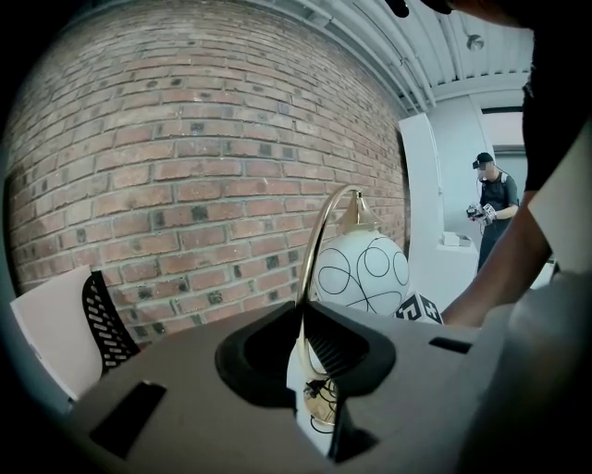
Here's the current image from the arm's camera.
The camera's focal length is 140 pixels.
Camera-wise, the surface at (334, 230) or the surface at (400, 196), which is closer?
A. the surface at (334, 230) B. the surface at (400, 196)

A.

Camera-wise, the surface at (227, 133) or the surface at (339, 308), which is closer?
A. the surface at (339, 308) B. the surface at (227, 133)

A.

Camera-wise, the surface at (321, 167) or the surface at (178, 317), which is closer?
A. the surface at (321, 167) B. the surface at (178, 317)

B.

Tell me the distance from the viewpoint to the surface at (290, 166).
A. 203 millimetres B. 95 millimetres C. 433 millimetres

C.

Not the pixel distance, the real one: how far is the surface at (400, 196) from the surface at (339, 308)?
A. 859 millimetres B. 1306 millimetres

B.

